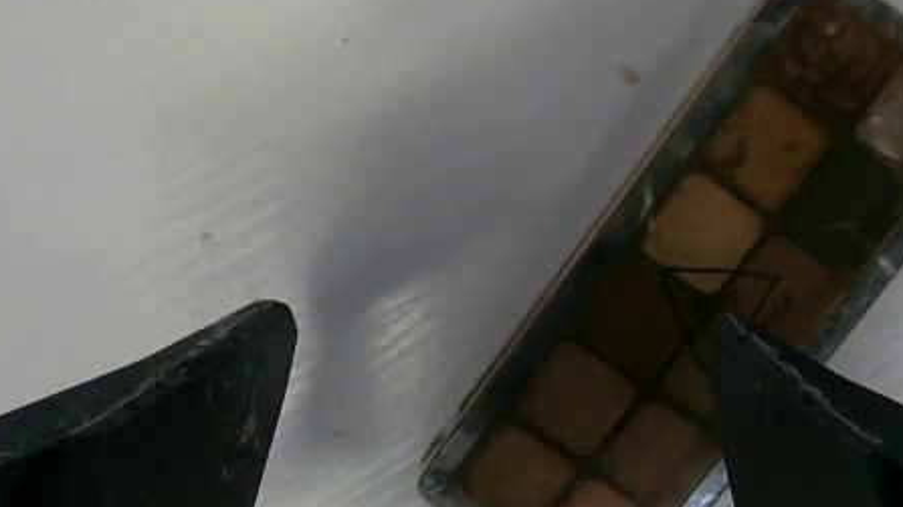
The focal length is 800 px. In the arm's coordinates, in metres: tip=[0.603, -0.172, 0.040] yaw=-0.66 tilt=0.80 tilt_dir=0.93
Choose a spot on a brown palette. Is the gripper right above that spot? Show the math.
Brown palette: at (730, 283)
Where the gripper would land: (499, 314)
Offset right in the image ≈ 0.047 m
Offset up in the image ≈ 0.008 m
Image right, in the arm's axes = (cos(yaw), sin(yaw)) = (cos(-0.66), sin(-0.66)) = (0.790, -0.613)
Image up, in the arm's axes = (-sin(yaw), cos(yaw)) = (0.613, 0.790)
Move = offset right × image right + offset up × image up = 0.047 × (0.790, -0.613) + 0.008 × (0.613, 0.790) = (0.042, -0.022) m
Goal = tip + move = (0.603, -0.172) + (0.042, -0.022) = (0.645, -0.194) m
Length of the move = √(0.042² + (-0.022)²) = 0.047 m
Lined up (within 0.02 m)? 0.047 ≥ 0.02, so no
